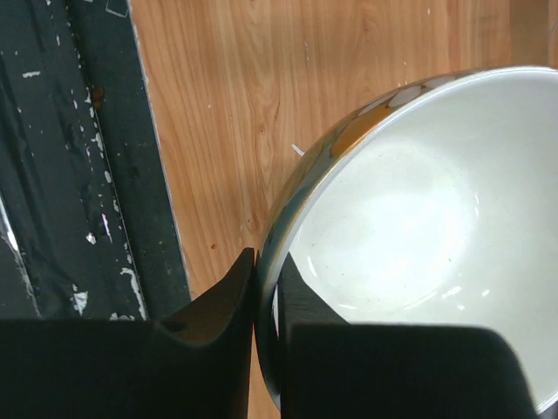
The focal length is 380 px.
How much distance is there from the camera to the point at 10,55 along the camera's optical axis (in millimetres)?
211

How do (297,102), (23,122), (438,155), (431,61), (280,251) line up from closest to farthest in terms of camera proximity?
(280,251), (438,155), (23,122), (297,102), (431,61)

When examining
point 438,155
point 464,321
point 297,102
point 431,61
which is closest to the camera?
point 438,155

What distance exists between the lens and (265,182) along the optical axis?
287 millimetres

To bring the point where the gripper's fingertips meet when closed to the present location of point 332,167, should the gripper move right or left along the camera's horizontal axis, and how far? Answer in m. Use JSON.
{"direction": "right", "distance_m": 0.018}

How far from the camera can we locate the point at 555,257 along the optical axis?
0.542 feet

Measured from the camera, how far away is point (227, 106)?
0.264 metres

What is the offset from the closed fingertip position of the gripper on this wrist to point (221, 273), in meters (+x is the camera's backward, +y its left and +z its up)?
(-0.140, 0.040, -0.030)

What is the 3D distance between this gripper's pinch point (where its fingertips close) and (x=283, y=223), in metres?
0.046

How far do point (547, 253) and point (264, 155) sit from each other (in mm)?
185

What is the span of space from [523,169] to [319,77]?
169 mm

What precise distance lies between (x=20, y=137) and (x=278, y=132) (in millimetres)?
165

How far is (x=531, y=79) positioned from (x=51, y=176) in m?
0.248

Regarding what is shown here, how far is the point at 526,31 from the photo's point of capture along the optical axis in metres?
0.355

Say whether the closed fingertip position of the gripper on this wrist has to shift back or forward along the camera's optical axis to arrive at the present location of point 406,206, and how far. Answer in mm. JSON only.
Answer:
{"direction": "forward", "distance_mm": 28}

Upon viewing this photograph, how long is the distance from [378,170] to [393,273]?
2.27 inches

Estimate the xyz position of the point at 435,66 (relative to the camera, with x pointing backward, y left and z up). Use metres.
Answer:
(-0.324, -0.137, 0.125)

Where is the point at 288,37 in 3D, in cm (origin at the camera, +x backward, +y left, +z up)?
(-26.9, -0.7, 12.4)

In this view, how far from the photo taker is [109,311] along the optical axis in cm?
26.3

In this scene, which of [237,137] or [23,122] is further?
[237,137]

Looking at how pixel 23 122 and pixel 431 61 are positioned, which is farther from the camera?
pixel 431 61

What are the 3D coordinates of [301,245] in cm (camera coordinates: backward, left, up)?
(-16.9, -1.0, -1.6)

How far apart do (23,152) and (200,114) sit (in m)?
0.108

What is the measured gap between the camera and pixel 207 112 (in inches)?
10.22

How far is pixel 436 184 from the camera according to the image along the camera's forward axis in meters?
0.174

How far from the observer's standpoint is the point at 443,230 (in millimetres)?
184

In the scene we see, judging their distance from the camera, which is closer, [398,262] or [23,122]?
[398,262]
